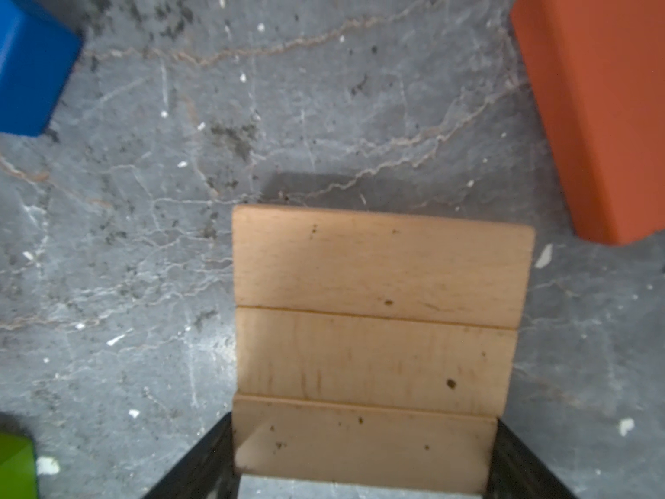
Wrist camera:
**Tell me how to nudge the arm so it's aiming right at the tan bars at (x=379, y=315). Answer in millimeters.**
Right by 5 millimeters, then up by 42 millimeters.

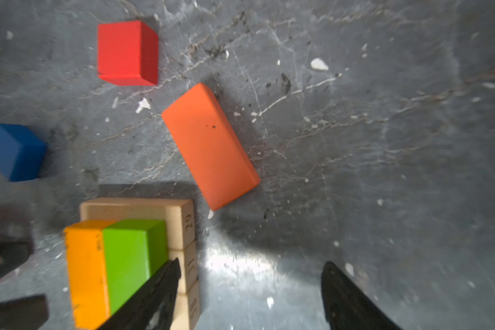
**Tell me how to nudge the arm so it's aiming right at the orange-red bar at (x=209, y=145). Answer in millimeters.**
Left by 20 millimeters, then up by 50 millimeters.

